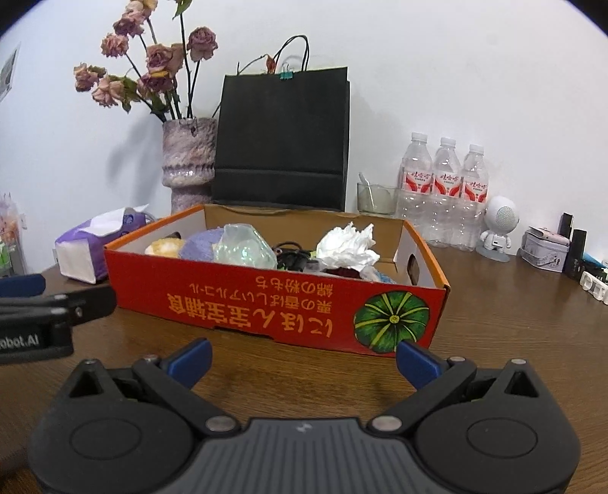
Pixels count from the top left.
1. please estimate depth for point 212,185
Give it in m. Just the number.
0.595
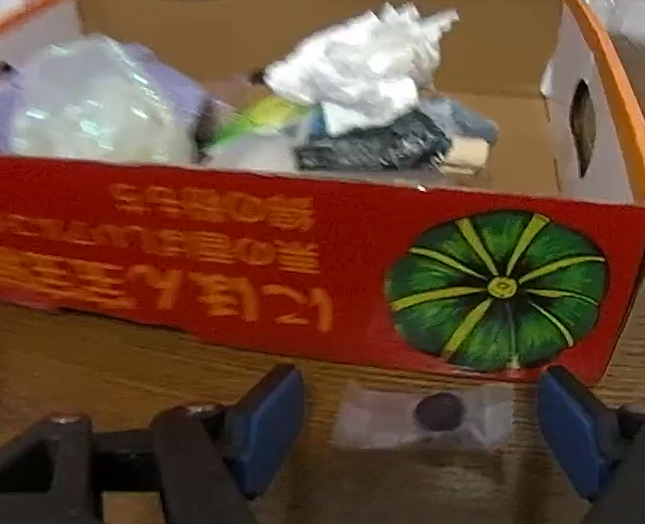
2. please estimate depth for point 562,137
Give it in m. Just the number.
0.281
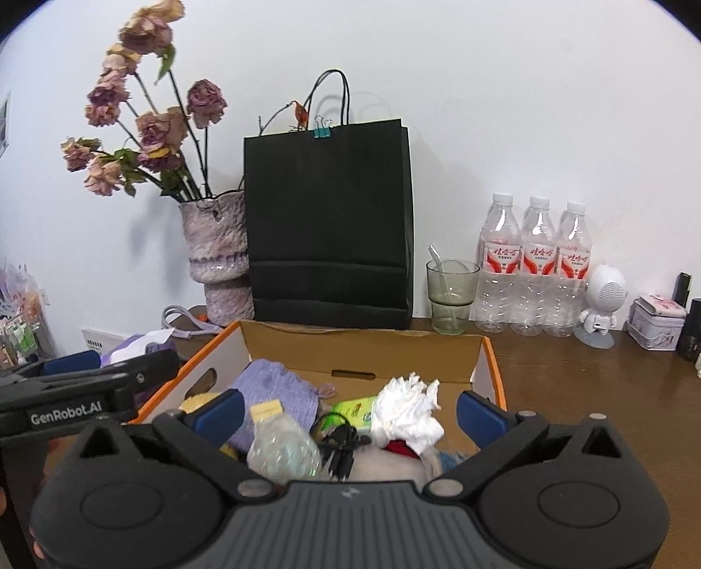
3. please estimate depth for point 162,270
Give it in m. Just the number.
0.729
